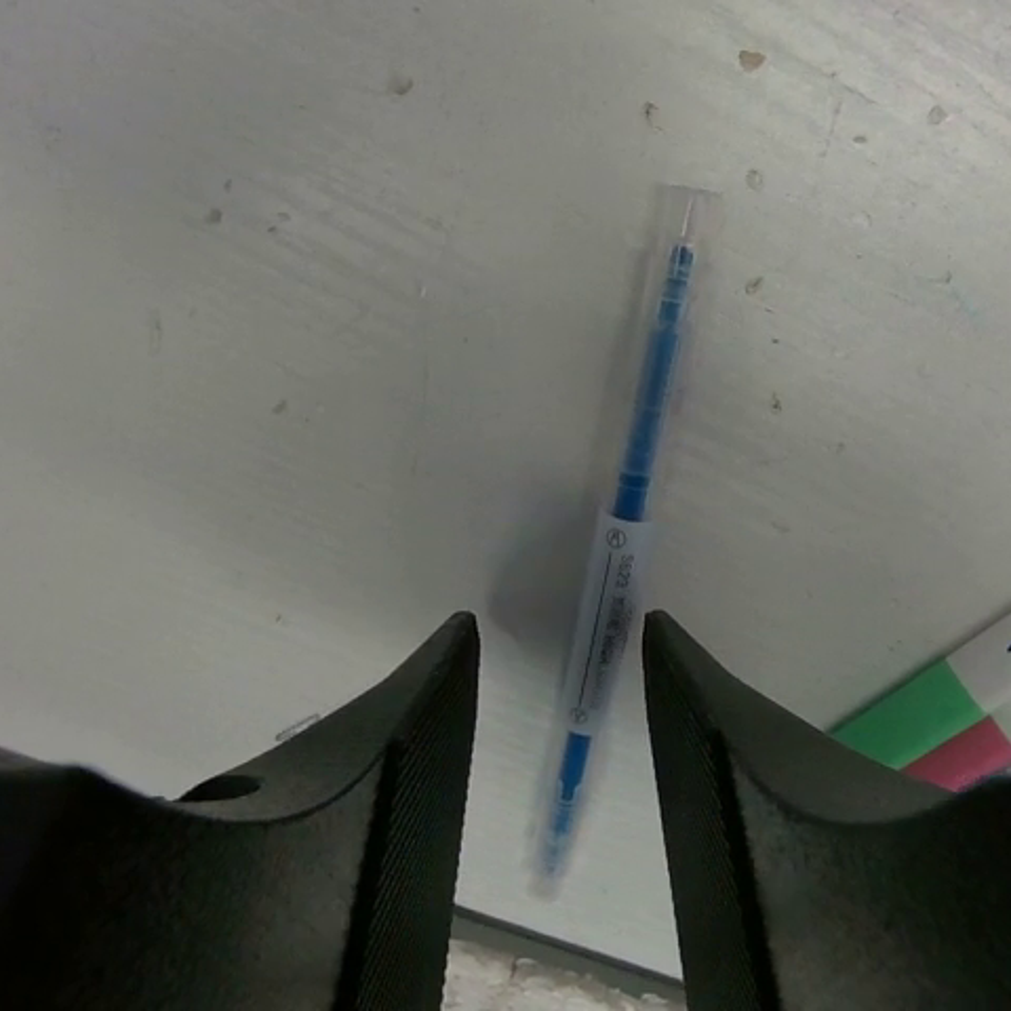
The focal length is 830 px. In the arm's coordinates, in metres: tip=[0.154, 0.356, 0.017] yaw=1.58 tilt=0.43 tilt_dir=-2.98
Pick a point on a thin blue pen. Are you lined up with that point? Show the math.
Thin blue pen: pixel (632, 485)
Going straight down, the gripper lands at: (564, 592)
Gap right in the picture ≈ 0.012 m
Gap up in the picture ≈ 0.023 m
Picture right, in the arm's axes = (cos(yaw), sin(yaw)) = (cos(1.58), sin(1.58)) = (-0.009, 1.000)
Picture up, in the arm's axes = (-sin(yaw), cos(yaw)) = (-1.000, -0.009)
Move = gap right × picture right + gap up × picture up = 0.012 × (-0.009, 1.000) + 0.023 × (-1.000, -0.009) = (-0.023, 0.012) m
Goal = tip + move = (0.154, 0.356) + (-0.023, 0.012) = (0.131, 0.368) m
Length of the move = √((-0.023)² + 0.012²) = 0.026 m
Lined up (within 0.02 m)? 0.026 ≥ 0.02, so no
